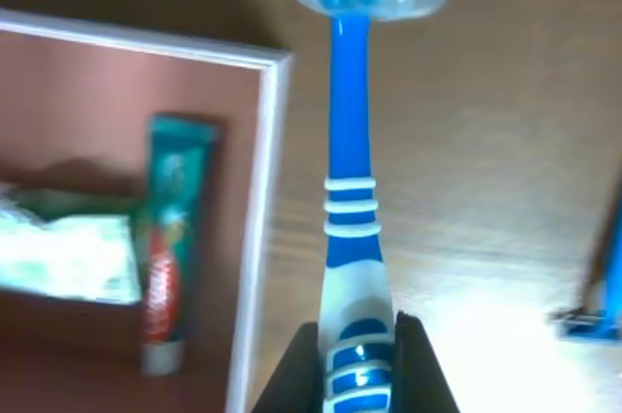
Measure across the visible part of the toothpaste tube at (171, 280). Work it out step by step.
Physical size ≈ 14.2 cm
Opposite edges: (165, 374), (183, 121)
Apparent size = √((183 − 165)² + (374 − 121)²) = 254 px
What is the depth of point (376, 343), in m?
0.08
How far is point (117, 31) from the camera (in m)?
0.24
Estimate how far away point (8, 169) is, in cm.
26.5
